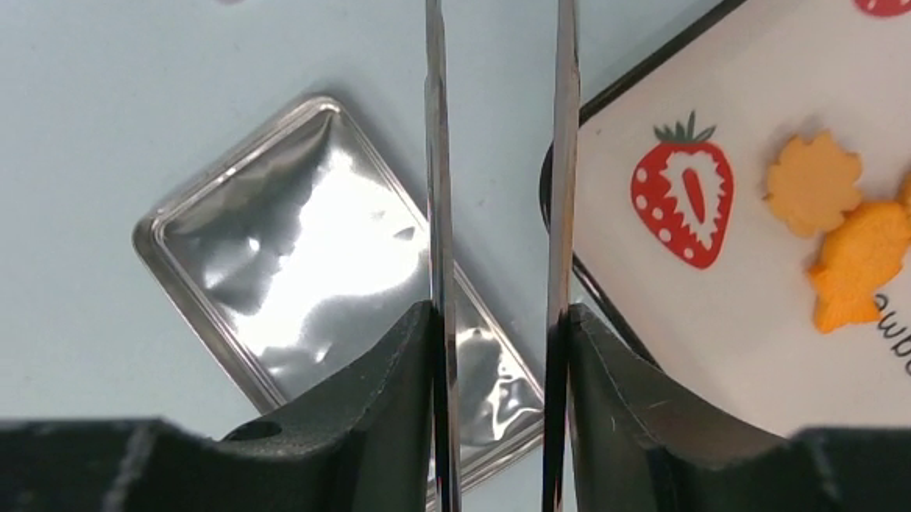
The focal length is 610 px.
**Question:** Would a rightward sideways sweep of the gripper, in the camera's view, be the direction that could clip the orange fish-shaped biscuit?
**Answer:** Yes

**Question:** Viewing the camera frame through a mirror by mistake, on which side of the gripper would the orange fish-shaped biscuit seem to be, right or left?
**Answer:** Left

